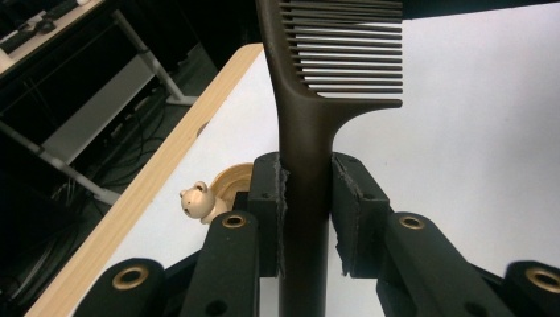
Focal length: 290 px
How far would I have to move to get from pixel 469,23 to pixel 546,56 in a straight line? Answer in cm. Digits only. 10.6
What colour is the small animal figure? The small animal figure is beige.
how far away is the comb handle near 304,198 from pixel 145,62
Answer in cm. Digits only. 188.7
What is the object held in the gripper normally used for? It is normally used for combing hair.
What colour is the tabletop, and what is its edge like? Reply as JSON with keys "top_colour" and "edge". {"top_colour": "white", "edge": "light wood"}
